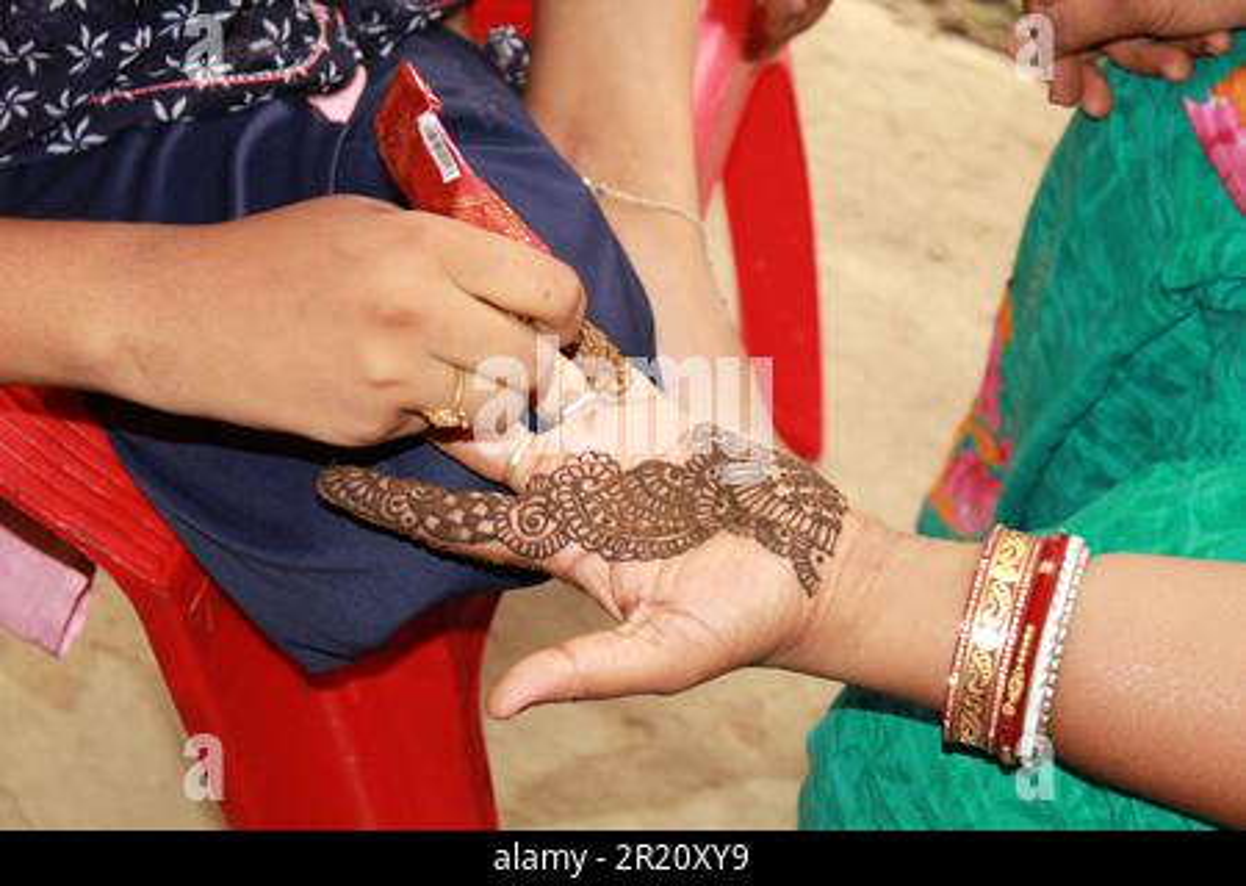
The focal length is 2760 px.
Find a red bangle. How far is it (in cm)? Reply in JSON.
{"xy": [1028, 649], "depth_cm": 77.0}
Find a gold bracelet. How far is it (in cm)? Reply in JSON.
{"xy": [987, 635], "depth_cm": 78.0}
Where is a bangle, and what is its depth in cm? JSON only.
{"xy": [1012, 643], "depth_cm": 77.4}
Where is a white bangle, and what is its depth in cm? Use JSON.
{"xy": [1050, 652], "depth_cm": 76.8}
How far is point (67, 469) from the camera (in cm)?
83.4
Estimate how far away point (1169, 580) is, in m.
0.765
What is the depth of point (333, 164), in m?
0.829
